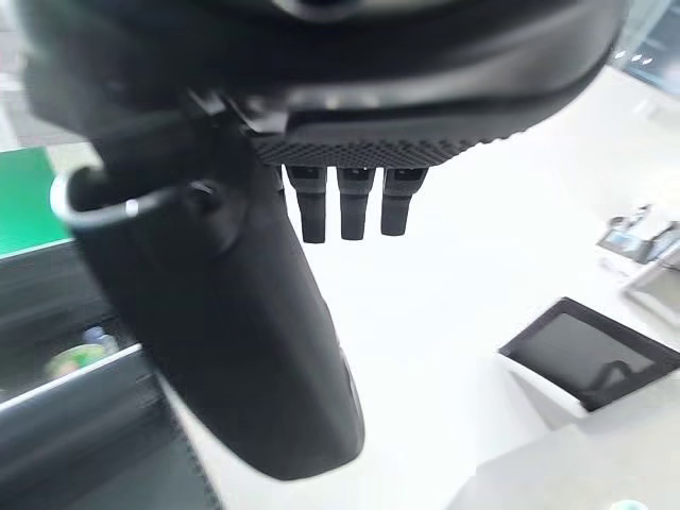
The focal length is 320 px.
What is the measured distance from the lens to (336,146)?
0.228 ft

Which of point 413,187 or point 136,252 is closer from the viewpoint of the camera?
point 136,252

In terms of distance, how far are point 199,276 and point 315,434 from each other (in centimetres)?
9.3

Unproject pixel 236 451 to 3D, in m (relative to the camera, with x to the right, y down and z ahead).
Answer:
(-0.044, 0.079, 0.136)

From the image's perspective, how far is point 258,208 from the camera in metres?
0.074

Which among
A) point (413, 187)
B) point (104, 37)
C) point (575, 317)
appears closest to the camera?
point (104, 37)

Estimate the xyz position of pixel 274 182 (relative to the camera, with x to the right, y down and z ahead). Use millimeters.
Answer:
(-16, -21, 82)

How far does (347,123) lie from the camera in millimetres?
63

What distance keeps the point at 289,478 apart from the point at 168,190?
0.451 ft

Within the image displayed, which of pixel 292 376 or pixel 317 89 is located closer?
pixel 317 89

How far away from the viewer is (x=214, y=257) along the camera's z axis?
0.072 m

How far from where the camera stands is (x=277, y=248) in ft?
0.261

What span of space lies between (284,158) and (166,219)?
2.9 centimetres

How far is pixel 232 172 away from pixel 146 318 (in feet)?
0.142

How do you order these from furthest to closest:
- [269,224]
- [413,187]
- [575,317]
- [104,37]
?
[575,317]
[413,187]
[269,224]
[104,37]

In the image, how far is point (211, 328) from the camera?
0.265 ft

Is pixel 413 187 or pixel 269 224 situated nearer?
pixel 269 224

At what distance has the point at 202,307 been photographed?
7.8cm

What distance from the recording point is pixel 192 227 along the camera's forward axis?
6.8cm

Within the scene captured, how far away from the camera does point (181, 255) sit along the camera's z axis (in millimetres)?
71

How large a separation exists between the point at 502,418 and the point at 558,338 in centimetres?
27.0

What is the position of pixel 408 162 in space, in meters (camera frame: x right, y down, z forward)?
(0.017, -0.026, 0.080)

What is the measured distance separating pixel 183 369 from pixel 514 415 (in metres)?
1.033
